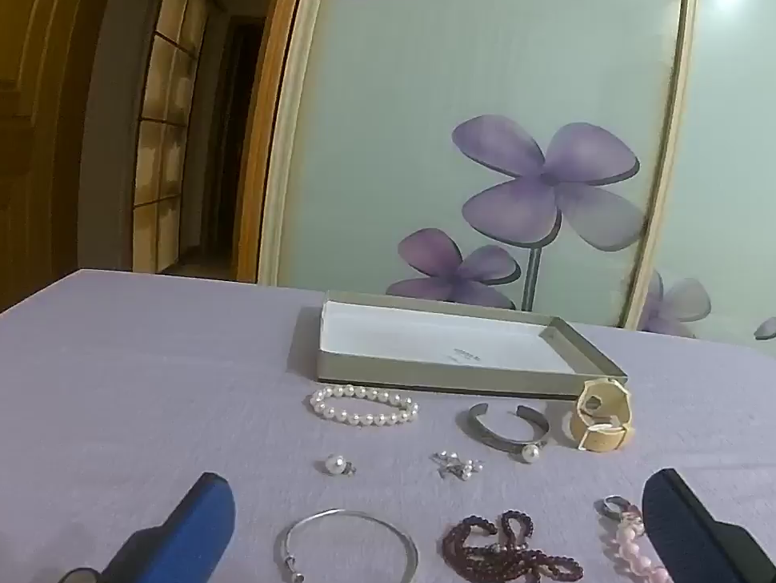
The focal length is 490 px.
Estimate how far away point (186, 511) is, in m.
0.086
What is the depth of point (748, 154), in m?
1.038
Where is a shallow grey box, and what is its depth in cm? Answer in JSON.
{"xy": [374, 340], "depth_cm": 50.8}
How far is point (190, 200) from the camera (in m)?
3.355
